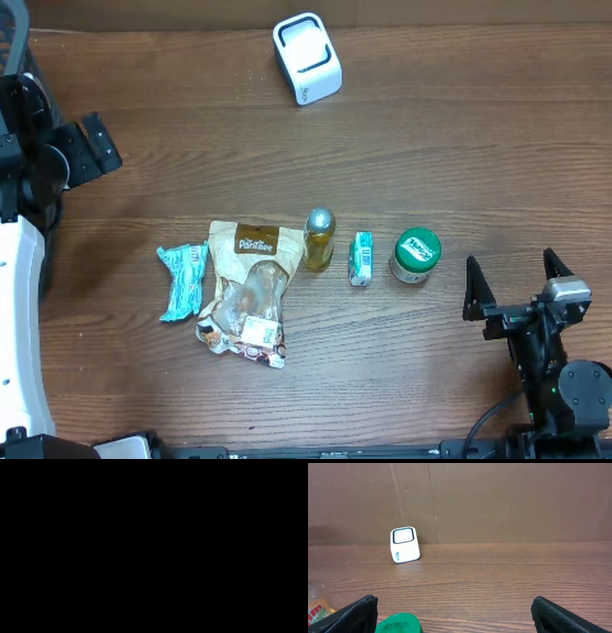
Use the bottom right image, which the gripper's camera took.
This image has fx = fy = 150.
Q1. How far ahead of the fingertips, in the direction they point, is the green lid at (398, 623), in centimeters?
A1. 7.3 centimeters.

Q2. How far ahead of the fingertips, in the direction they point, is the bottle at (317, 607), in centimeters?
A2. 9.3 centimeters.

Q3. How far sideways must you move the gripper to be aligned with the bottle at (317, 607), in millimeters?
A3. Left 206 millimeters.

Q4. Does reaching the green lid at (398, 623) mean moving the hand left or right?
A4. Left.

